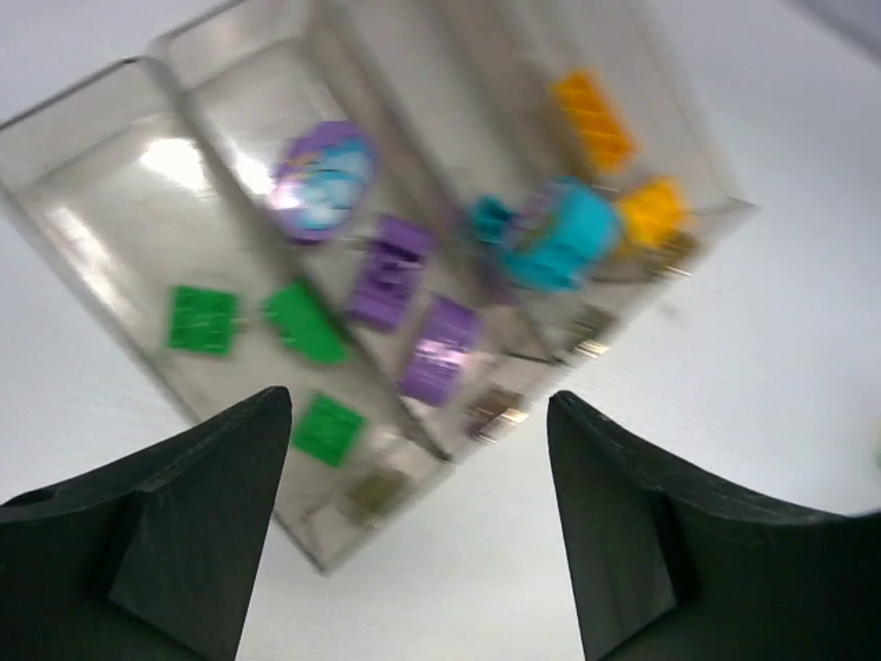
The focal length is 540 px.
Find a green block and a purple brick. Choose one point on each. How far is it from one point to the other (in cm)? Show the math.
Green block: at (328, 427), depth ~ 28.1 cm
Purple brick: at (450, 331), depth ~ 29.7 cm
Gap across the image ~ 8.2 cm
Depth gap = 29.7 - 28.1 = 1.6 cm
Straight-line distance = sqrt(gap across the image**2 + depth gap**2) = sqrt(8.2**2 + 1.6**2) = 8.4 cm
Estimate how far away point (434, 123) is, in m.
0.311
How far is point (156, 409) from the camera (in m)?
0.274
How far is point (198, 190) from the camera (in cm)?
27.2
